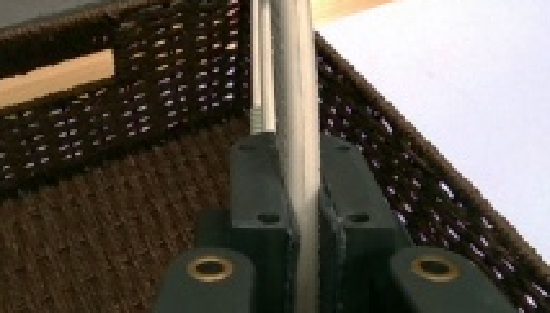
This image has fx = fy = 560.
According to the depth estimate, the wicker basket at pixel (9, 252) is thirty-two centimetres from the camera.
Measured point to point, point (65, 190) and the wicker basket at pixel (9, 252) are five centimetres apart.
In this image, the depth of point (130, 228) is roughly thirty-four centimetres.
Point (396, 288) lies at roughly seven centimetres from the camera.
